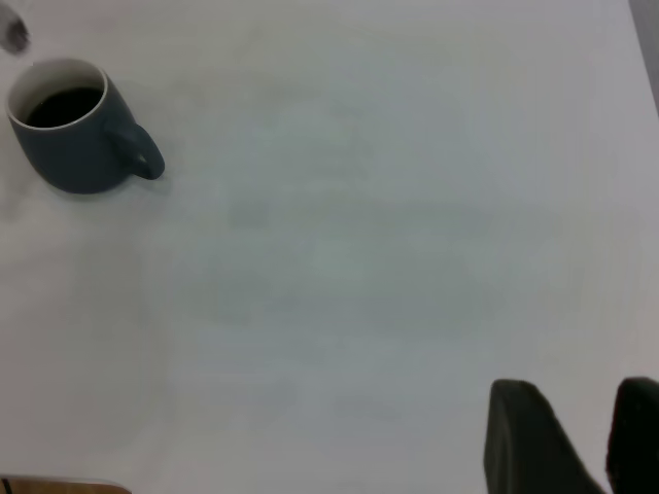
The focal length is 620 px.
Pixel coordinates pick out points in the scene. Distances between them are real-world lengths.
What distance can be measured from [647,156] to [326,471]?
0.419 meters

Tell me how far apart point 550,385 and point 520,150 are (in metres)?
0.228

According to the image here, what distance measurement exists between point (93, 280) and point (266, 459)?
206 millimetres

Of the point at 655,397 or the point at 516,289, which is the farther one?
the point at 516,289

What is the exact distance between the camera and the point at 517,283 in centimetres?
52.8

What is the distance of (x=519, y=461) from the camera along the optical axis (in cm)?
9.4

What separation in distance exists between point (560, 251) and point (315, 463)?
27.6cm

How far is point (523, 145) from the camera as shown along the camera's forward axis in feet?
1.968

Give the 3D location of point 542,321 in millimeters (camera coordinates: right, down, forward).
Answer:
(177, 56, 512)

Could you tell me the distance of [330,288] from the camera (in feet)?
1.710

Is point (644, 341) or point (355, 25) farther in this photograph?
point (355, 25)

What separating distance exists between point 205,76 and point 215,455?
372 mm

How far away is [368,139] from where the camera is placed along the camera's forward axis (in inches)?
23.59

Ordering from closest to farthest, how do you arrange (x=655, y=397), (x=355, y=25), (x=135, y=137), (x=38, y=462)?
(x=655, y=397)
(x=38, y=462)
(x=135, y=137)
(x=355, y=25)

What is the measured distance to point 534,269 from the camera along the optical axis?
536 millimetres

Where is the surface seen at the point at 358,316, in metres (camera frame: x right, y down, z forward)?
(0.028, 0.052, 0.510)

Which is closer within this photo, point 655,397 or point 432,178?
point 655,397

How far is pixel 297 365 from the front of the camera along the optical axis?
48.8 centimetres

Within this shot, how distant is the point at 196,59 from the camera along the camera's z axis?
644mm

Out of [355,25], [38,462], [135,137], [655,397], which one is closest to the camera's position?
[655,397]

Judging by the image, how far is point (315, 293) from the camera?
0.518 meters

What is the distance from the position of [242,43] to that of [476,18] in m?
0.253

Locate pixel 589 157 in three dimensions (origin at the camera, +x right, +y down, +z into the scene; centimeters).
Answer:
(25.0, -8.9, 59.5)
